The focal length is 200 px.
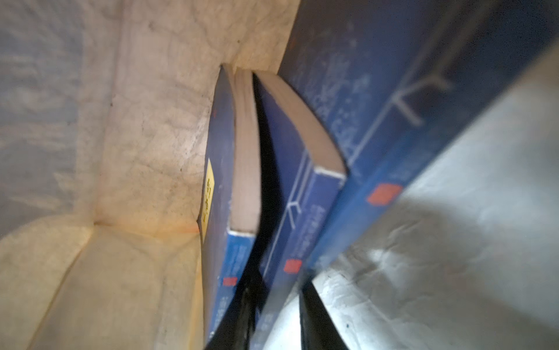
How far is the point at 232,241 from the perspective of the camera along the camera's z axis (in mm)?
58

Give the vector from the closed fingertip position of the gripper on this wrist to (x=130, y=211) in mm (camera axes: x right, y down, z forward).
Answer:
(-120, -22, 66)

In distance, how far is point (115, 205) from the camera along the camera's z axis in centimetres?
15.6

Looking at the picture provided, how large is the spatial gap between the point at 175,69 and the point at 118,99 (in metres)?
0.038

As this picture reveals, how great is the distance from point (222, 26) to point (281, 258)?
113 millimetres

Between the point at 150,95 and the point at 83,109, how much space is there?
38mm

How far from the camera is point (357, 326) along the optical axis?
116 millimetres

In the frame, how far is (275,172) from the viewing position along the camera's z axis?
68 mm

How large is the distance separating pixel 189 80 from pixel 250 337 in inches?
5.12

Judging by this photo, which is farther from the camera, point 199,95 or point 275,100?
point 199,95

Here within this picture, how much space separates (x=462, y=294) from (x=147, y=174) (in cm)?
19.8

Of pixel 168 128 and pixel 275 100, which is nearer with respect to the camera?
pixel 275 100

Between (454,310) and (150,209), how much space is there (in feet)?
0.667

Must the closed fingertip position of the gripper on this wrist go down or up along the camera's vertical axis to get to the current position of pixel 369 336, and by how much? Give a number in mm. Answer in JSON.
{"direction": "down", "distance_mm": 34}

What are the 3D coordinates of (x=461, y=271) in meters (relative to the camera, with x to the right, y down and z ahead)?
(0.084, 0.041, 0.088)

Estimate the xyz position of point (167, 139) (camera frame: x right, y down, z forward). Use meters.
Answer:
(-0.072, -0.022, 0.131)

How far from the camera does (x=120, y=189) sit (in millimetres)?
150

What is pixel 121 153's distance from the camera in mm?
131

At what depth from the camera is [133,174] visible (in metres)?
0.146

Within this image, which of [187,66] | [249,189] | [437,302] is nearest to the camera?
[249,189]

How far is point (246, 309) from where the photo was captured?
0.251 feet

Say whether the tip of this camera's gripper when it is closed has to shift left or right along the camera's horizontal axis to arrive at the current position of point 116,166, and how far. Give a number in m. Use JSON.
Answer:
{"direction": "left", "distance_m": 0.112}

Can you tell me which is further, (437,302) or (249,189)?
(437,302)

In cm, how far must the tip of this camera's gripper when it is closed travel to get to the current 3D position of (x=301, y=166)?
6.7

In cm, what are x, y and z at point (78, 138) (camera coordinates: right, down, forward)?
(-12.0, -2.0, 11.9)

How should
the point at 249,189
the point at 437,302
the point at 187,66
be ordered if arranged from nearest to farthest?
the point at 249,189 → the point at 437,302 → the point at 187,66

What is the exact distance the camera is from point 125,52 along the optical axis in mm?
106
